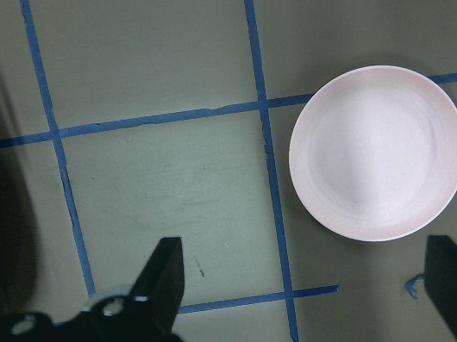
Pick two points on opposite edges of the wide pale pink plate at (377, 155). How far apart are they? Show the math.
Physical span ≈ 19.8 cm
Edges: (378, 66), (378, 240)
Span in the image = 240 - 66 = 174 px
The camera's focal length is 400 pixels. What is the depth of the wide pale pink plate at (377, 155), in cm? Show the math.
Depth = focal length · physical span / span in the image = 400 · 19.8 / 174 = 45.5 cm
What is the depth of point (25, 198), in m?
0.473
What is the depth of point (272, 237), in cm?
49.1
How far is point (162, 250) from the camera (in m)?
0.132
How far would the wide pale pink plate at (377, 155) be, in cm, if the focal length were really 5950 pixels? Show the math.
Depth = focal length · physical span / span in the image = 5950 · 19.8 / 174 = 677.1 cm
